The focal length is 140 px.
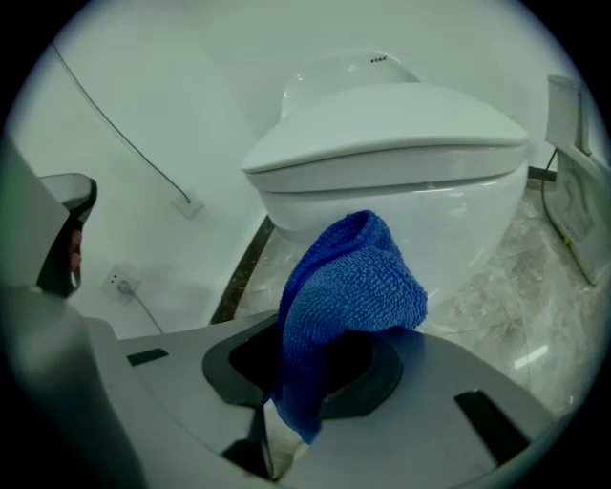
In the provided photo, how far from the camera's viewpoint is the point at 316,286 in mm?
72

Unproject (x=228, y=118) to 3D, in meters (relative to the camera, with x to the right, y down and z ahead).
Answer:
(-0.407, -0.649, 0.566)

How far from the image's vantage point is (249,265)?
0.648m

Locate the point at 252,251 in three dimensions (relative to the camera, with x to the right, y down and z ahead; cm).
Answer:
(-26.1, 4.4, 67.6)

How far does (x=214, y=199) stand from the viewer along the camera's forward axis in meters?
0.524

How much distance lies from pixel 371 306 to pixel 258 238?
28.18 inches

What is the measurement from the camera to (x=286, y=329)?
0.073 meters

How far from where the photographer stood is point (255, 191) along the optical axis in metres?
0.747

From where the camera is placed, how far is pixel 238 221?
24.91 inches

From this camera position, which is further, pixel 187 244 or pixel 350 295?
pixel 187 244

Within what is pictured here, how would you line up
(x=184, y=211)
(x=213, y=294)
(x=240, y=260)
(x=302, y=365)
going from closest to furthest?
(x=302, y=365) → (x=184, y=211) → (x=213, y=294) → (x=240, y=260)

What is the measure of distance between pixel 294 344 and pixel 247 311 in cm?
55.0

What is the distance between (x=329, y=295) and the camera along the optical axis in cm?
6.8

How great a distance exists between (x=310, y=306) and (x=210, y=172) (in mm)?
676

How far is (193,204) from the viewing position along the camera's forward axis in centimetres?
44.3

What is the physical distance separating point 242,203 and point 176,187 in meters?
0.310

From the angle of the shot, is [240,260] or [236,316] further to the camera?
[240,260]
